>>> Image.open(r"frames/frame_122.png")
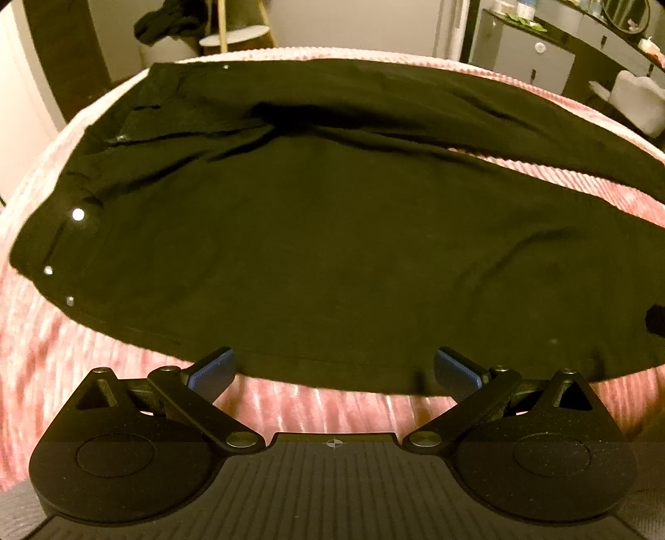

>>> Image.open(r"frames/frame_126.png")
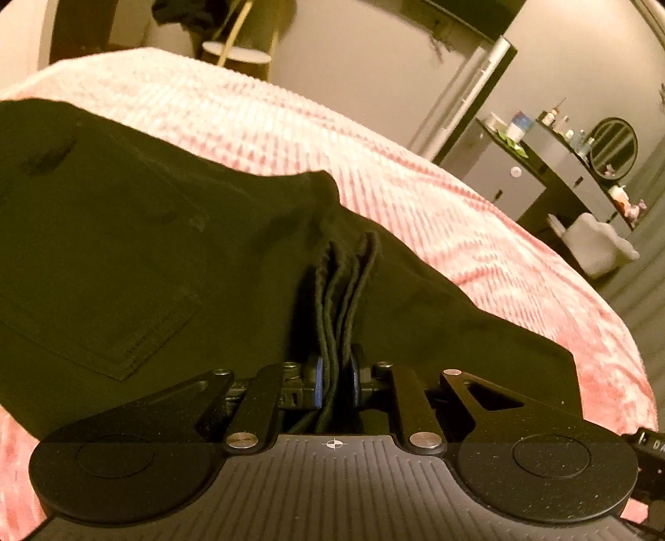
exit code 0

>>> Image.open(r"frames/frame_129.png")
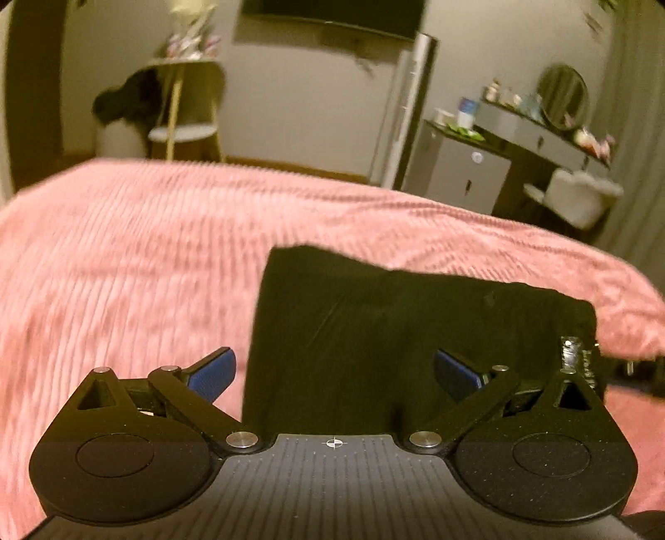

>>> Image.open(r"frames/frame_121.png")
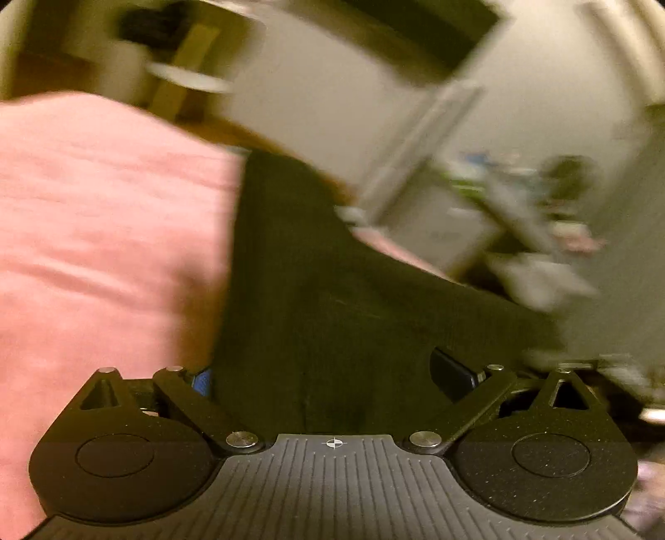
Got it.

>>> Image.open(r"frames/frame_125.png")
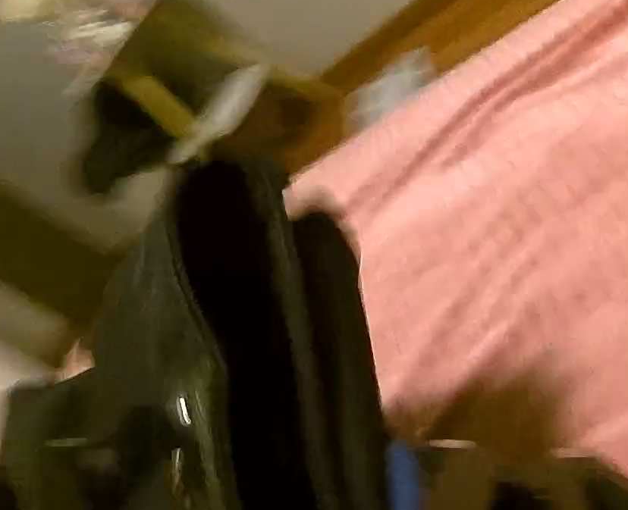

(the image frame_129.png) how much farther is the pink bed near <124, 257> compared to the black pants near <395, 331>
6.0 cm
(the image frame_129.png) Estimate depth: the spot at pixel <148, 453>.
4.9 cm
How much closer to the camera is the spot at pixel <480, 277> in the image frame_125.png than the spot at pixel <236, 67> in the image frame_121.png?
108.2 cm
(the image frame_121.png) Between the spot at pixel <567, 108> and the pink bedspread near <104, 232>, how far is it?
213.6 cm
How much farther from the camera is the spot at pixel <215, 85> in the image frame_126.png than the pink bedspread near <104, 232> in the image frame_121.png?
14.7 cm
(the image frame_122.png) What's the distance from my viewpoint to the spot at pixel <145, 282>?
22.3 cm
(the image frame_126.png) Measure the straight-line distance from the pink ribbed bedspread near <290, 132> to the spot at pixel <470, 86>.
137.9 cm
